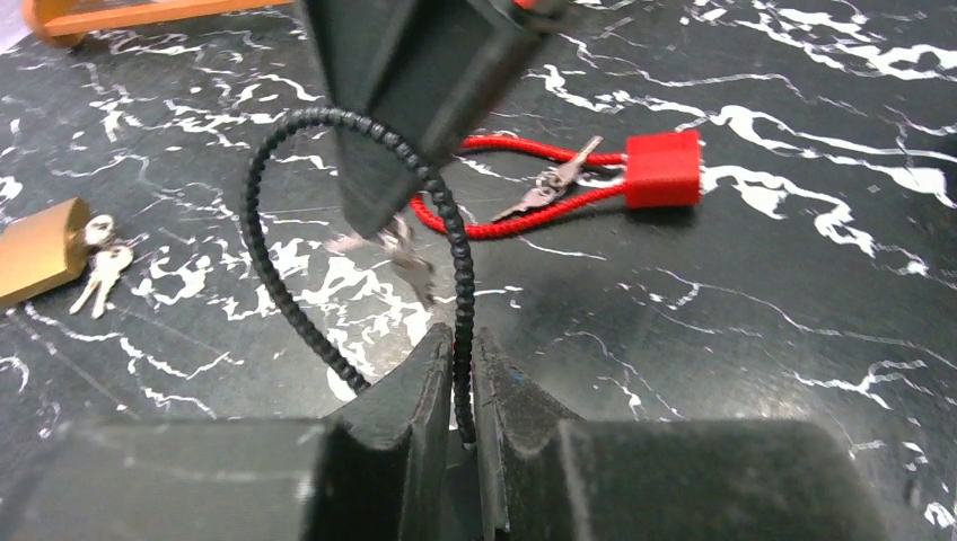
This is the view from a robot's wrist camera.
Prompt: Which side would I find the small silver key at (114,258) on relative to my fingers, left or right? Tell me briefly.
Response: Left, as far as I can tell.

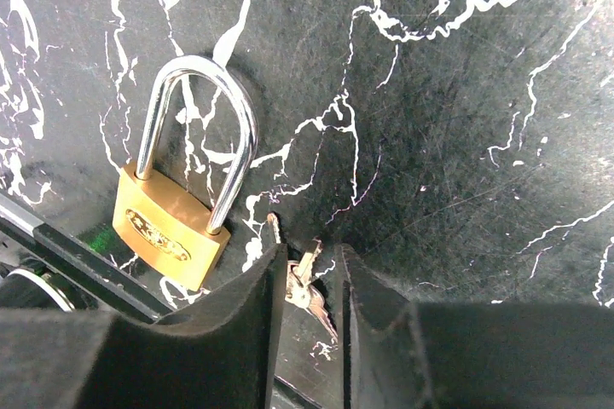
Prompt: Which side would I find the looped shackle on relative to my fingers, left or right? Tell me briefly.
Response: Left, as far as I can tell.

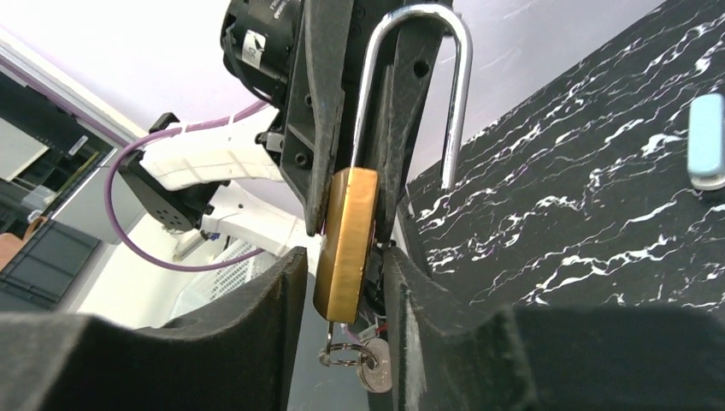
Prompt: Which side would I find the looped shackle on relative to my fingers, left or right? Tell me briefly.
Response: Right, as far as I can tell.

